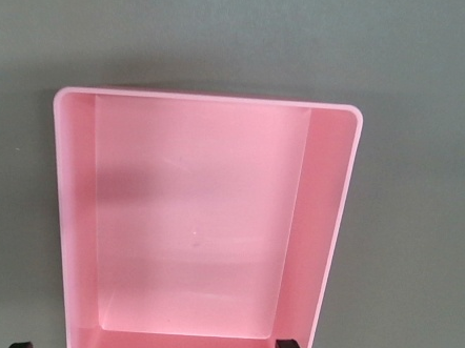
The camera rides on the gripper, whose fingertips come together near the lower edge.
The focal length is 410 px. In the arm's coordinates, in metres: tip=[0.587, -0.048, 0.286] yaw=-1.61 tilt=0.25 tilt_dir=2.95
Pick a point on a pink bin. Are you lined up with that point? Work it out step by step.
Pink bin: at (202, 200)
Spot straight below the gripper: (178, 161)
Gap right in the picture ≈ 0.025 m
Gap up in the picture ≈ -0.045 m
Picture right, in the arm's axes = (cos(yaw), sin(yaw)) = (cos(-1.61), sin(-1.61)) = (-0.039, -0.999)
Picture up, in the arm's axes = (-sin(yaw), cos(yaw)) = (0.999, -0.039)
Move = gap right × picture right + gap up × picture up = 0.025 × (-0.039, -0.999) + (-0.045) × (0.999, -0.039) = (-0.046, -0.023) m
Goal = tip + move = (0.587, -0.048) + (-0.046, -0.023) = (0.541, -0.071) m
Length of the move = √((-0.046)² + (-0.023)²) = 0.051 m
Lined up (within 0.02 m)? 0.051 ≥ 0.02, so no
